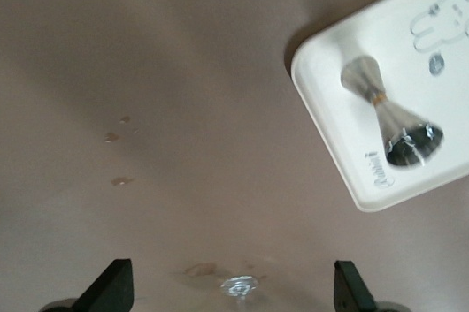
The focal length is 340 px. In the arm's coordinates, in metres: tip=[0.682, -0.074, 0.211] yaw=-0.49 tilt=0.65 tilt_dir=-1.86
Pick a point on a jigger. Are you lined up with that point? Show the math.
Jigger: pixel (410, 138)
Going straight down, the gripper lands at: (206, 68)
Offset right in the image ≈ 0.153 m
Offset up in the image ≈ -0.018 m
Image right, in the arm's axes = (cos(yaw), sin(yaw)) = (cos(-0.49), sin(-0.49)) = (0.882, -0.471)
Image up, in the arm's axes = (-sin(yaw), cos(yaw)) = (0.471, 0.882)
Move = offset right × image right + offset up × image up = 0.153 × (0.882, -0.471) + (-0.018) × (0.471, 0.882) = (0.126, -0.088) m
Goal = tip + move = (0.682, -0.074) + (0.126, -0.088) = (0.808, -0.162) m
Distance to move = √(0.126² + (-0.088)²) = 0.154 m
Lined up (within 0.02 m)? 0.154 ≥ 0.02, so no
